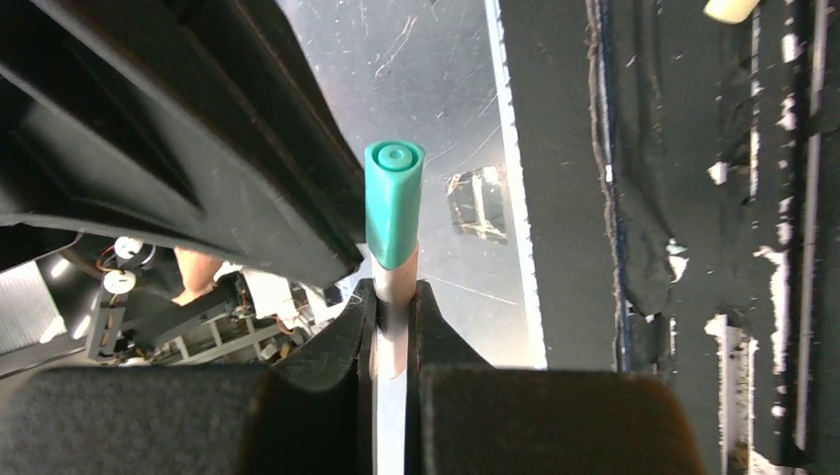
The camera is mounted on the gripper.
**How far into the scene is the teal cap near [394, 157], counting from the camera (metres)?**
0.084

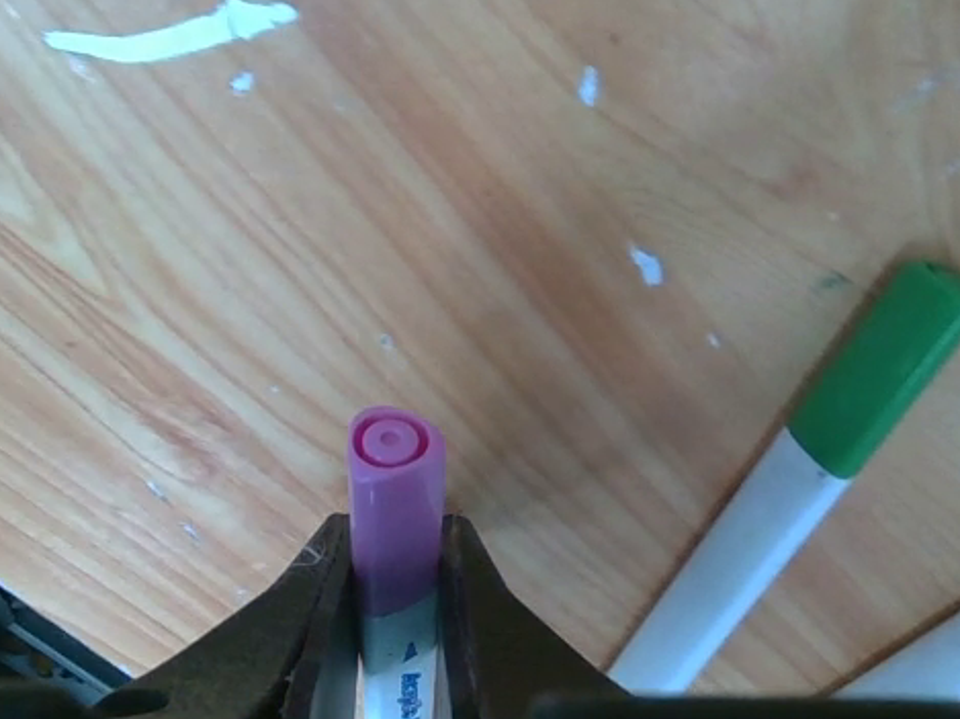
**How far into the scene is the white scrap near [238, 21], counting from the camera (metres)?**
0.112

